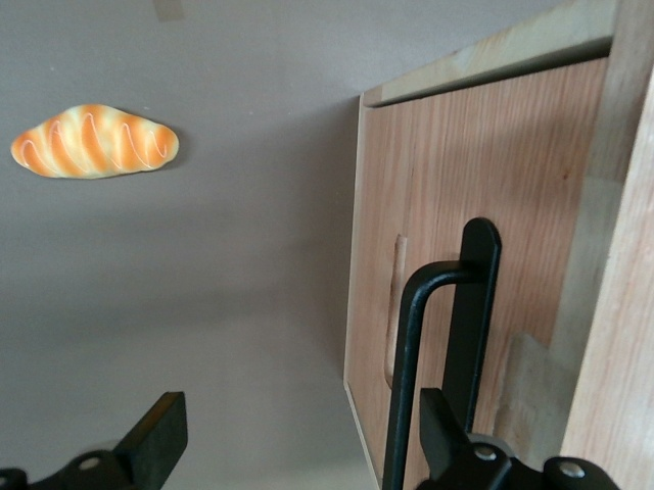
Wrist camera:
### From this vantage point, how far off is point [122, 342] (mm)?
about 435 millimetres

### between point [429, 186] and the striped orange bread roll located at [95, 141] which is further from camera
the striped orange bread roll located at [95, 141]

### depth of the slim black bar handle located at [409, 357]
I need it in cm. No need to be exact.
about 19 centimetres

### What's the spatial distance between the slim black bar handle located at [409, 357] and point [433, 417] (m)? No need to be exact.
about 0.06 metres

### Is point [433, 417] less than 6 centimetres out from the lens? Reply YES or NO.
NO

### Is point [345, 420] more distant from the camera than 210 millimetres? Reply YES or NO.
YES

